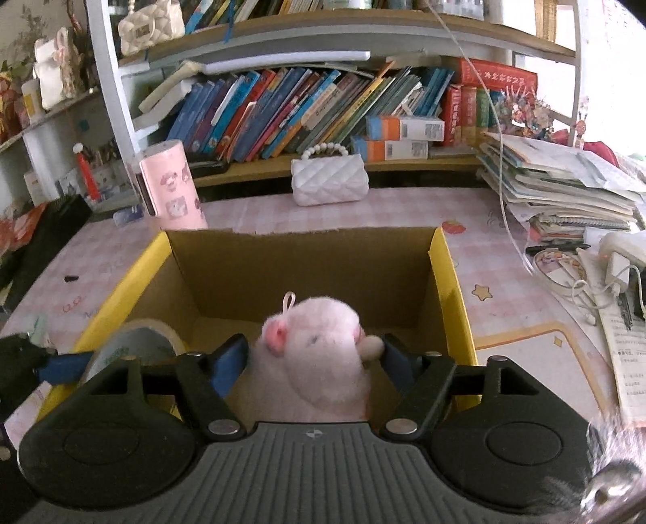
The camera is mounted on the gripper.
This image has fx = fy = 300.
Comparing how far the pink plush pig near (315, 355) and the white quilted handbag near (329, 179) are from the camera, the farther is the white quilted handbag.
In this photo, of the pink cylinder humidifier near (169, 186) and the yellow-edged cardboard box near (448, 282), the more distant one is the pink cylinder humidifier.
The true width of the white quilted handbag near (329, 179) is 4.8 inches.
